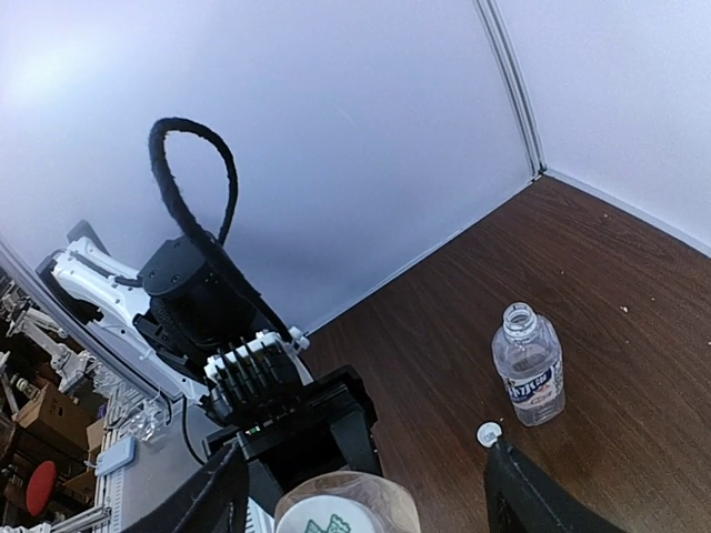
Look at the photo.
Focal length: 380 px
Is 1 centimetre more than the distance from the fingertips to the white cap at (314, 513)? no
